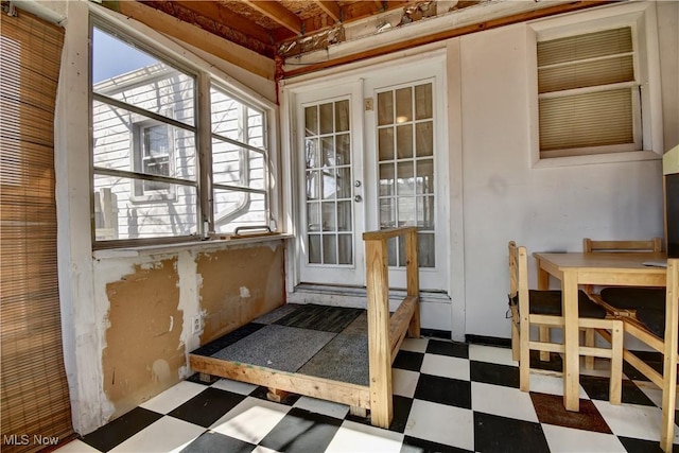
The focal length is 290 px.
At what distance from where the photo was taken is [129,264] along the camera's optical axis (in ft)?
5.14

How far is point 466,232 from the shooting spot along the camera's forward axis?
2.24 meters

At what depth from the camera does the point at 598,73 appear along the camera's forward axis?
208cm

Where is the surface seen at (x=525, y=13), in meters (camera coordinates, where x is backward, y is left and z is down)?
(-2.07, -1.33, -1.52)

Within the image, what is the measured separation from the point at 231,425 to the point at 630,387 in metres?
2.15

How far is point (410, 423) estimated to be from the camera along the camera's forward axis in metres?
1.39

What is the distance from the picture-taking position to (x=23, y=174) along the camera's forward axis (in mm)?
1262

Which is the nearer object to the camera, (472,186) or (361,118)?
(472,186)

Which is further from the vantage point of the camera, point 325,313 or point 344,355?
point 325,313

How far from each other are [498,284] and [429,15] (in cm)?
218

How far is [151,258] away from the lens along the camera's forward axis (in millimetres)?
1664

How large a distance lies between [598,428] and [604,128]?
6.27 feet

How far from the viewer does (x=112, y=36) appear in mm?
1606

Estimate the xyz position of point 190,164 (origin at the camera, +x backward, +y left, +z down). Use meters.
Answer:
(-2.04, 1.04, -0.43)

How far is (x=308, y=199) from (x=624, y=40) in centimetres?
267

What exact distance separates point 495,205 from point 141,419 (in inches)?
101

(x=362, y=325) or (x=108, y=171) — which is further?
(x=362, y=325)

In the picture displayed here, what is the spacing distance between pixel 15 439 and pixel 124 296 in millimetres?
653

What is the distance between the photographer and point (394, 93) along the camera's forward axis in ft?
8.38

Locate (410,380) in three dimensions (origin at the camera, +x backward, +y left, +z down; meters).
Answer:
(-1.76, -0.43, 0.93)

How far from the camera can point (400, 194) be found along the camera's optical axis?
255 centimetres

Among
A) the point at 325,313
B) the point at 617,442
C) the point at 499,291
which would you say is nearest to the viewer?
the point at 617,442

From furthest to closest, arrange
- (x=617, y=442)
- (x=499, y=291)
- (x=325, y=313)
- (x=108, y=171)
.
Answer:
(x=325, y=313), (x=499, y=291), (x=108, y=171), (x=617, y=442)
